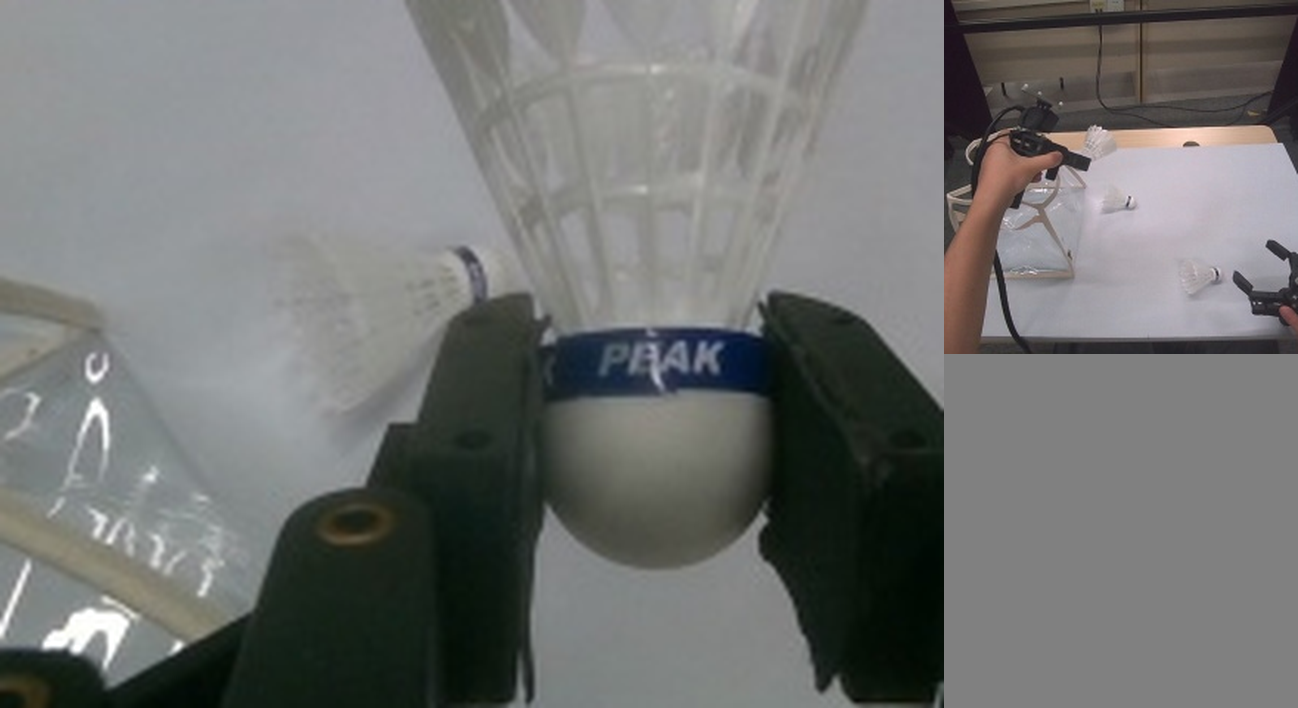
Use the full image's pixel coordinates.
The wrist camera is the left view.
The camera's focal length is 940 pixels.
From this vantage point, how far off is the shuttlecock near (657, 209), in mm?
It's roughly 89 mm from the lens.
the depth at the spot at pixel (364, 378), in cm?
It's roughly 32.5 cm from the lens.
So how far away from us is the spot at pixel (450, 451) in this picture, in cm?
Maybe 7.7 cm.
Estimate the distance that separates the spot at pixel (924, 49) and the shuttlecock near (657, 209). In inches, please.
17.0 in
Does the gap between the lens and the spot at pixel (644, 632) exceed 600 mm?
No.
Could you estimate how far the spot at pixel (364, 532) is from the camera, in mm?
I'd estimate 72 mm.
